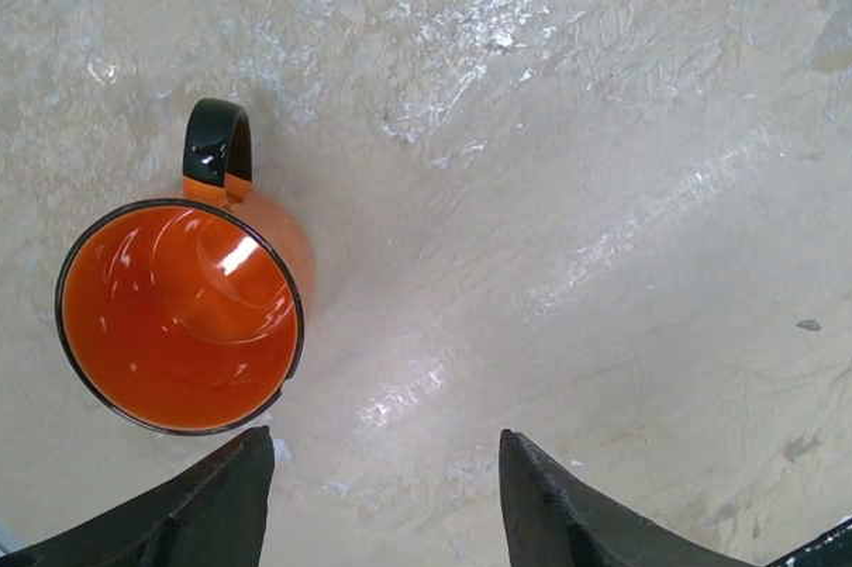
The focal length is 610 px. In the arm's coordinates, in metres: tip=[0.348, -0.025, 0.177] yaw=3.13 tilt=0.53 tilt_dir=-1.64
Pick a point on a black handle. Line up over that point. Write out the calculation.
Black handle: at (216, 134)
Where the gripper would land: (387, 290)
Error right in the picture: about -0.058 m
Error up in the picture: about 0.073 m
Picture right, in the arm's axes = (cos(yaw), sin(yaw)) = (cos(3.13), sin(3.13)) = (-1.000, 0.012)
Picture up, in the arm's axes = (-sin(yaw), cos(yaw)) = (-0.012, -1.000)
Move = error right * picture right + error up * picture up = -0.058 * (-1.000, 0.012) + 0.073 * (-0.012, -1.000) = (0.057, -0.074) m
Target = tip + move = (0.348, -0.025) + (0.057, -0.074) = (0.405, -0.099) m
Length of the move = sqrt(0.057^2 + (-0.074)^2) = 0.093 m
Lined up already (within 0.02 m)? 0.093 >= 0.02, so no
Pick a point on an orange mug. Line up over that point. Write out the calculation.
Orange mug: at (186, 273)
Where the gripper would land: (387, 290)
Error right in the picture: about -0.097 m
Error up in the picture: about 0.011 m
Picture right, in the arm's axes = (cos(yaw), sin(yaw)) = (cos(3.13), sin(3.13)) = (-1.000, 0.012)
Picture up, in the arm's axes = (-sin(yaw), cos(yaw)) = (-0.012, -1.000)
Move = error right * picture right + error up * picture up = -0.097 * (-1.000, 0.012) + 0.011 * (-0.012, -1.000) = (0.097, -0.012) m
Target = tip + move = (0.348, -0.025) + (0.097, -0.012) = (0.445, -0.037) m
Length of the move = sqrt(0.097^2 + (-0.012)^2) = 0.098 m
Lined up already (within 0.02 m)? 0.098 >= 0.02, so no
